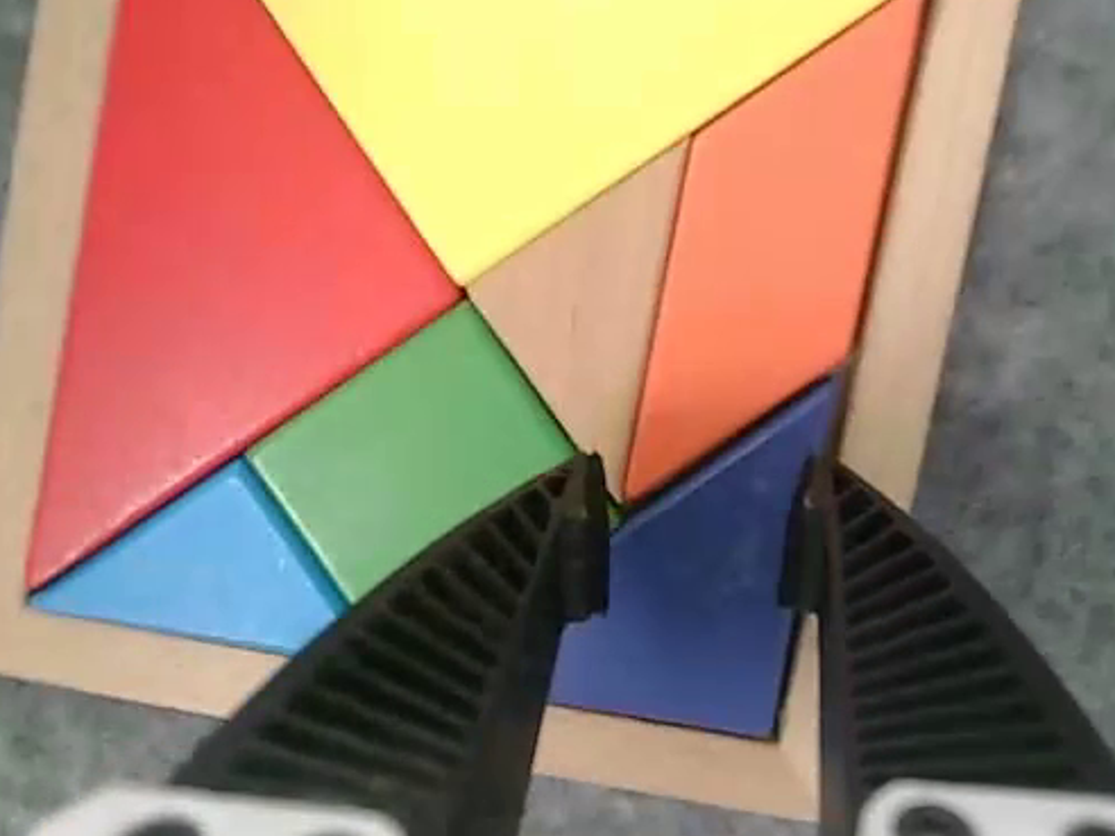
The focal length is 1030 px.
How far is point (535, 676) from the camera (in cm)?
10.3
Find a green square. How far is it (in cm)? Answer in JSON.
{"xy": [404, 442], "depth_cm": 13.3}
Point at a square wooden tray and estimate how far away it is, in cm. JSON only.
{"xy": [971, 125], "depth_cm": 13.3}
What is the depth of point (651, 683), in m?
0.138
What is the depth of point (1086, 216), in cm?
14.2
